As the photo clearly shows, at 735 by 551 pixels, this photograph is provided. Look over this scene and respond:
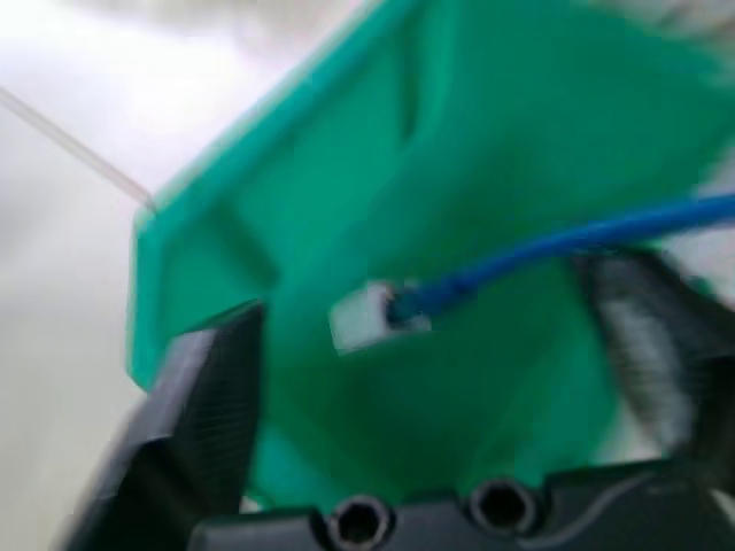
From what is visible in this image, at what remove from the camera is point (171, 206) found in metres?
0.139

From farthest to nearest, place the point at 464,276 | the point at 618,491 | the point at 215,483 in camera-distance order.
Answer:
the point at 464,276 → the point at 215,483 → the point at 618,491

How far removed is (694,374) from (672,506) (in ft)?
0.079

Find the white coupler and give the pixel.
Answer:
(366, 315)

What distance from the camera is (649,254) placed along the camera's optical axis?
0.267 feet

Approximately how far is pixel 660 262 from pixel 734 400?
0.027 meters

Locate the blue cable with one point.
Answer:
(551, 247)

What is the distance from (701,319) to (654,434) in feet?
0.070

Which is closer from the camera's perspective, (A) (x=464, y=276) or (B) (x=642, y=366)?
(B) (x=642, y=366)

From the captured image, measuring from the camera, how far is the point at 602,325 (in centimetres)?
8.9

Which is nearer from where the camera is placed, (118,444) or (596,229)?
(118,444)

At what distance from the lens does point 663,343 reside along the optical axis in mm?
68

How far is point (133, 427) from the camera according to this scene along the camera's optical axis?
6.2 cm

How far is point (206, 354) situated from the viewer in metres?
0.073

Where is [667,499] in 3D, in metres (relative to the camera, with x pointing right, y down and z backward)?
(0.032, 0.023, -0.047)

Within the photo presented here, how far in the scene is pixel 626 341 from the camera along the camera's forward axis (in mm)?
79

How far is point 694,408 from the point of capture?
0.063 m

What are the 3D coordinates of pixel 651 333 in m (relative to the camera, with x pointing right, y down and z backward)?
(0.046, 0.009, -0.071)

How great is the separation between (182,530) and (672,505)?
6.2 centimetres
